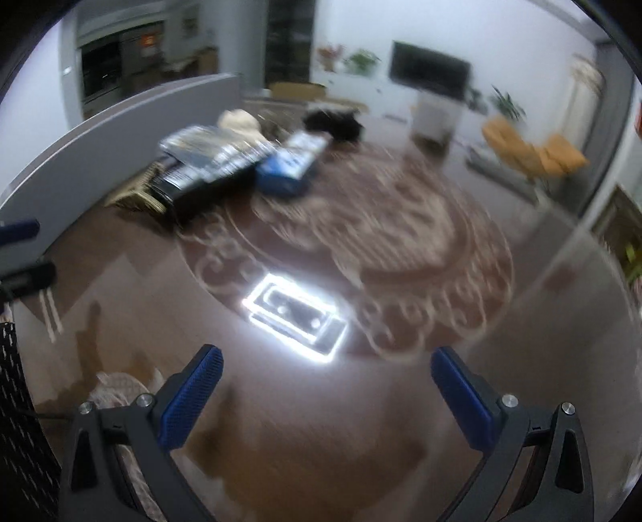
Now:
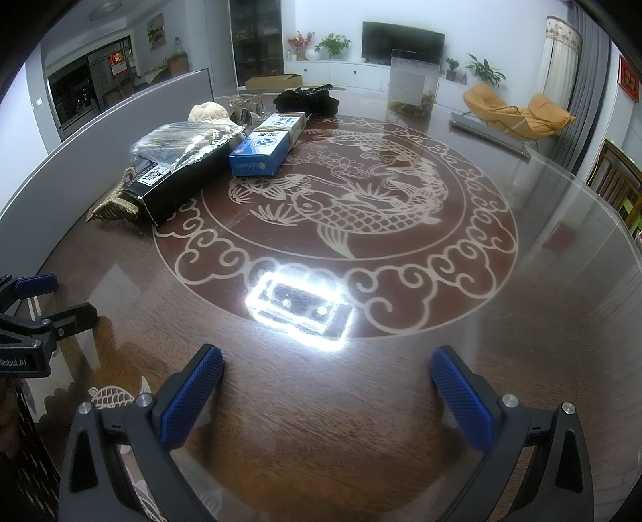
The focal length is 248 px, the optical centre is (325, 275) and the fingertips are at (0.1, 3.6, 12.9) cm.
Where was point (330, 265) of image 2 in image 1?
[341, 290]
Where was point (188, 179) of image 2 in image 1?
[216, 187]
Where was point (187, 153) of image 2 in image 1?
[217, 161]
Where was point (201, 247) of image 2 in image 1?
[223, 256]
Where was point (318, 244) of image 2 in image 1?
[332, 269]
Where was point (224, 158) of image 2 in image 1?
[252, 171]
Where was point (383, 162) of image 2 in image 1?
[398, 196]
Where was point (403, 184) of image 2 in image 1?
[414, 220]
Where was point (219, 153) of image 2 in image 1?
[248, 167]
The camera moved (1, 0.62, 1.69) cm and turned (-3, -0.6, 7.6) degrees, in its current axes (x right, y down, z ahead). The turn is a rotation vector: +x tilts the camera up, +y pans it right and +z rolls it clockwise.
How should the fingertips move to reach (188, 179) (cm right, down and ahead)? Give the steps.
Match in image 1: (216, 187)
Lens distortion: too large to triangulate
Depth by eye: about 18.7 cm
Right of the camera: about -12.4 cm
Down from the camera: about -8.7 cm
From the fingertips = (right, down, depth) - fingertips = (-12.4, -8.7, 18.7) - (0.1, 3.6, 12.9) = (-12.5, -12.3, 5.8) cm
Would closing now pinch that exact spot? no
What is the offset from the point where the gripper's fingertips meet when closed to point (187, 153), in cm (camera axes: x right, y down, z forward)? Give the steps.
Match in image 1: (217, 161)
Lens distortion: too large to triangulate
Depth by eye: about 16.4 cm
Right of the camera: about -11.5 cm
Down from the camera: about -10.2 cm
From the fingertips = (right, down, depth) - fingertips = (-11.5, -10.2, 16.4) - (0.1, 3.6, 12.9) = (-11.6, -13.8, 3.5) cm
Would closing now pinch that exact spot? no
